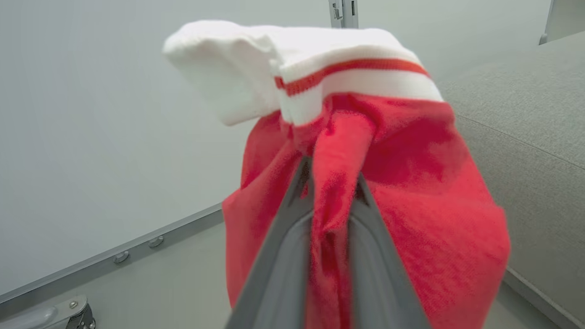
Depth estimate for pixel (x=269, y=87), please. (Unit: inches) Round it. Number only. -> 4
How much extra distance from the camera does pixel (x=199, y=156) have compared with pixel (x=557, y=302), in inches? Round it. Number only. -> 13
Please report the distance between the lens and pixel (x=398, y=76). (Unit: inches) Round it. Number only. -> 4
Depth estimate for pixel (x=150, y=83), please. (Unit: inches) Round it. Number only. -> 25
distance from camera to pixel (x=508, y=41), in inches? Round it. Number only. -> 40
